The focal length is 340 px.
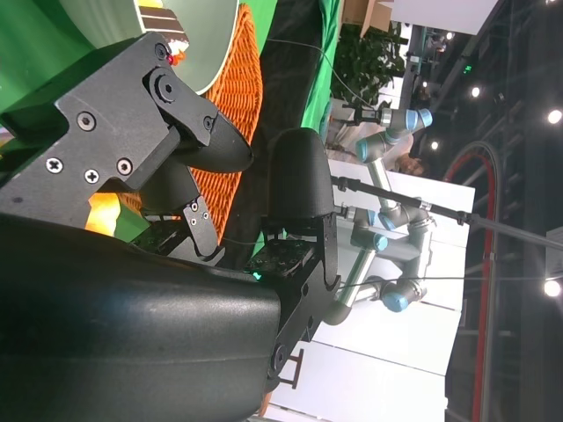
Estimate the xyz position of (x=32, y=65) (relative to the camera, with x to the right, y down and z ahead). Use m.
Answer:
(-0.173, -0.099, 0.230)

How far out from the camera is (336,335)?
6.278 feet

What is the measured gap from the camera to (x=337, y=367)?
6.087 feet

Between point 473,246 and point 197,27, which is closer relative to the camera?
point 197,27

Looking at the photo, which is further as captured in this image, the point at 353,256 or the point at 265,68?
the point at 353,256

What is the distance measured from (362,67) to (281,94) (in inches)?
144.44

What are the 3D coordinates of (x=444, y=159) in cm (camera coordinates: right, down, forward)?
(238.4, -76.1, 510.4)

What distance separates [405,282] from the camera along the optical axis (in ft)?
5.409

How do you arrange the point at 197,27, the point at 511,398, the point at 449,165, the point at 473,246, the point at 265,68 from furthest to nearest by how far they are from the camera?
the point at 449,165 → the point at 473,246 → the point at 511,398 → the point at 265,68 → the point at 197,27

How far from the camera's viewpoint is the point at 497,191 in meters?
3.884

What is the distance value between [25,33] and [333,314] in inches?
55.01

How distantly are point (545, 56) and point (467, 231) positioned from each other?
113.35 inches

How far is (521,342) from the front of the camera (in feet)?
10.713

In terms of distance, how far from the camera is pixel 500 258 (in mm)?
3541

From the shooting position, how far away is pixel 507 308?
141.37 inches

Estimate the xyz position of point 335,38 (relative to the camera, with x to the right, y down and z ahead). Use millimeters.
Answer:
(183, -634, 1250)

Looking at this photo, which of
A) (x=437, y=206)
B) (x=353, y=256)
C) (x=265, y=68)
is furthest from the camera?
(x=353, y=256)

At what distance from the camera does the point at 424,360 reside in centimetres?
184.6

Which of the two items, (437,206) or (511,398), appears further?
(511,398)

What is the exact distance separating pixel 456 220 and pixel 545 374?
2991mm

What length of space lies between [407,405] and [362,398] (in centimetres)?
23.6

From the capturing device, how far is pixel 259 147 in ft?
3.303

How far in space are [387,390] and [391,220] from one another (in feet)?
3.004
